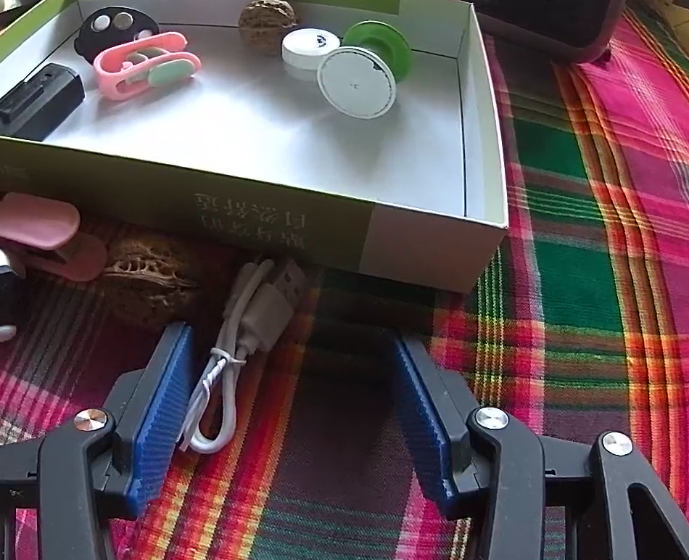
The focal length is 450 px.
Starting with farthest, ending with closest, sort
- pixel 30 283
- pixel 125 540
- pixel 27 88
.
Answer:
pixel 27 88 → pixel 30 283 → pixel 125 540

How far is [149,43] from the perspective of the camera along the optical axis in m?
0.176

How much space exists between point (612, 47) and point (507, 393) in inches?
12.11

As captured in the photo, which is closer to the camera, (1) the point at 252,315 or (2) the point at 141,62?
(1) the point at 252,315

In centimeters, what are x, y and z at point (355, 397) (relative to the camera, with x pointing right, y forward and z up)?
(0.4, 12.5, -3.4)

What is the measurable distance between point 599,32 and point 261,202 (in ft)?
0.758

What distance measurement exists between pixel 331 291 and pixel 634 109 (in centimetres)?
23.3

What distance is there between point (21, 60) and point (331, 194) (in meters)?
0.209

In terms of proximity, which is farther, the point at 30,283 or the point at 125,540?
the point at 30,283

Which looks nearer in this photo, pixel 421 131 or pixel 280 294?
pixel 280 294

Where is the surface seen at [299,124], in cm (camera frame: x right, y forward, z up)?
(-1.8, 17.9, 6.5)

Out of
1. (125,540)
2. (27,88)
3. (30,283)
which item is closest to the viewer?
(125,540)

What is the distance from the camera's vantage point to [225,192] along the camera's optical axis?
0.392 feet

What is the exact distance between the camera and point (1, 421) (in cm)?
10.4

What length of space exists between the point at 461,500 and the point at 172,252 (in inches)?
3.77

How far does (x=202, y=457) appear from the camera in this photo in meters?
0.111

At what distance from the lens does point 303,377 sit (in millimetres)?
127

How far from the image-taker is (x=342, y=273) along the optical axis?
0.145 m

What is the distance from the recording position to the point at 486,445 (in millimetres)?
78

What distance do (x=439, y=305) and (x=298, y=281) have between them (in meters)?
0.046

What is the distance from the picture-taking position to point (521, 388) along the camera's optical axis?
0.428 feet

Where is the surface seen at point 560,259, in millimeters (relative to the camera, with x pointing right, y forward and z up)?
(83, 157, 6)

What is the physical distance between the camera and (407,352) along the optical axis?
0.352 feet
